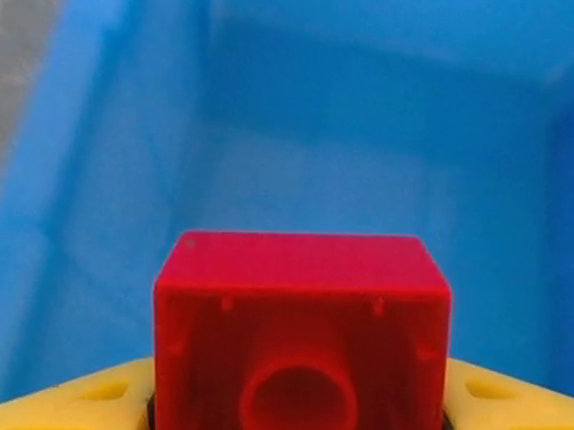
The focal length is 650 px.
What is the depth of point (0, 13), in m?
0.230
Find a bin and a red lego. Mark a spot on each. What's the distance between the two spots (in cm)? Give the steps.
Bin: at (484, 8), depth: about 20.4 cm
Red lego: at (303, 344), depth: about 6.9 cm
Difference in the image plane: about 9.0 cm
Depth difference = 20.4 - 6.9 = 13.5 cm
Straight-line distance = sqrt(difference in the image plane^2 + depth difference^2) = sqrt(9.0^2 + 13.5^2) = 16.2 cm
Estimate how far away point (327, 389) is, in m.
0.072
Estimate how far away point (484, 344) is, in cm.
20.3
